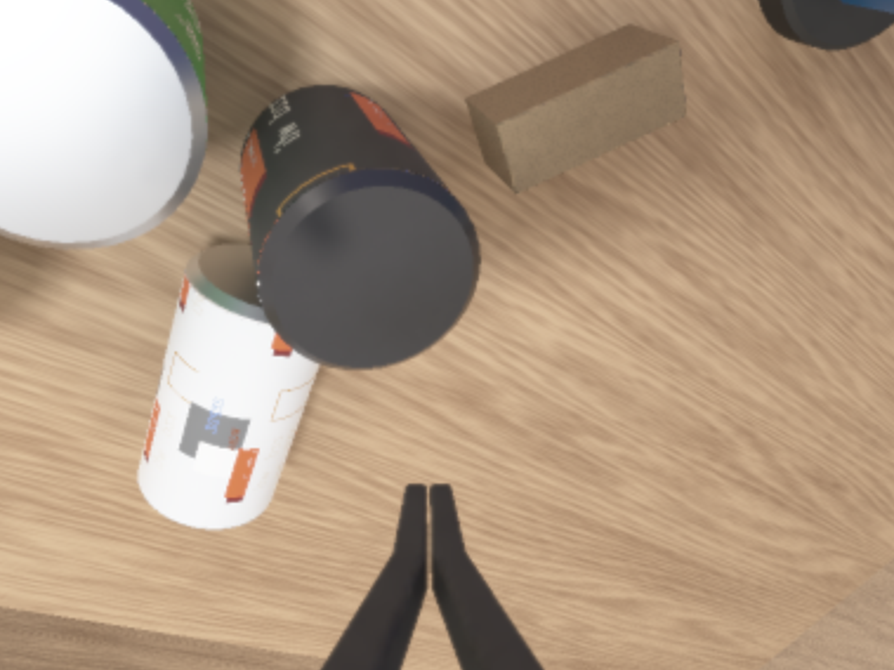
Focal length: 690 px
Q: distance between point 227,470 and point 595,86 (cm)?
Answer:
22.6 cm
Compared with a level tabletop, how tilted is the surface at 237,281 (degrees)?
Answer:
90°
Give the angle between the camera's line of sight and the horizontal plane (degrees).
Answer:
52°
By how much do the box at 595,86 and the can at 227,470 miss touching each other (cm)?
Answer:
9.0 cm
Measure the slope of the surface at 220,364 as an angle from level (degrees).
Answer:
27°
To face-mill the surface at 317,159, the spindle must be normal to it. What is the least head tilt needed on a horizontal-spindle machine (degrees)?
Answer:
0°
